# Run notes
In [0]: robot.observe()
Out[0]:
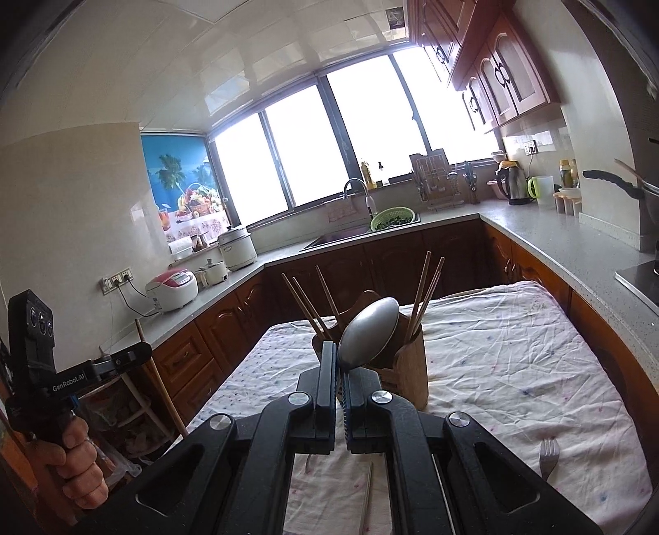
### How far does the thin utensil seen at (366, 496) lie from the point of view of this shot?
0.22 m

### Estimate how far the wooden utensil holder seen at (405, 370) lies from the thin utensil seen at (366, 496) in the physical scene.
0.17 m

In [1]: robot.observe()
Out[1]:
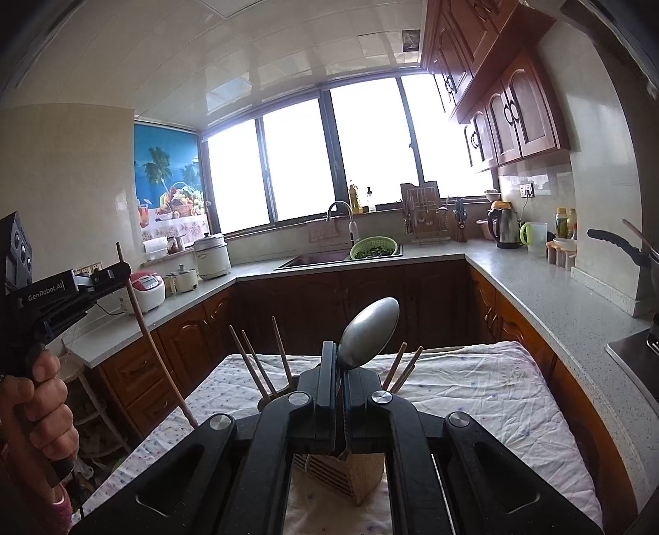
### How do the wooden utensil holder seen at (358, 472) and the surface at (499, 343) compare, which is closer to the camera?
the wooden utensil holder seen at (358, 472)

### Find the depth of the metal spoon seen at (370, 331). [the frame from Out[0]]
0.10 m

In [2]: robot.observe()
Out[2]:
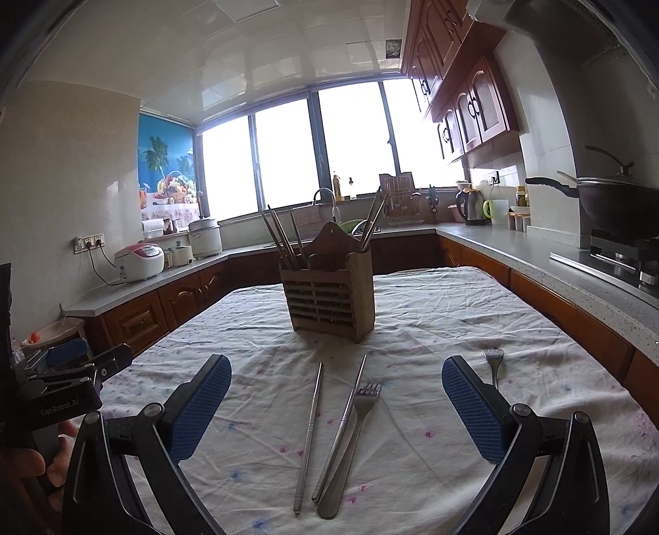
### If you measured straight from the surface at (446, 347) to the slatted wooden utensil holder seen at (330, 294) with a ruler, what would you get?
0.19 m

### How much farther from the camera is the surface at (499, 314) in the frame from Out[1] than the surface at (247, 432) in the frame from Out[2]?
0.56 m

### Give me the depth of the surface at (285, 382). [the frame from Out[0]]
0.50 m

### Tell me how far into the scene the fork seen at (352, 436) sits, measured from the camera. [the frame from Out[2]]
0.20 m

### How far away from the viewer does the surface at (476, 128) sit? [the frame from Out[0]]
1.37 m

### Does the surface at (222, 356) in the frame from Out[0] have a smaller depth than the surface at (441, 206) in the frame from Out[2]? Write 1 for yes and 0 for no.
1

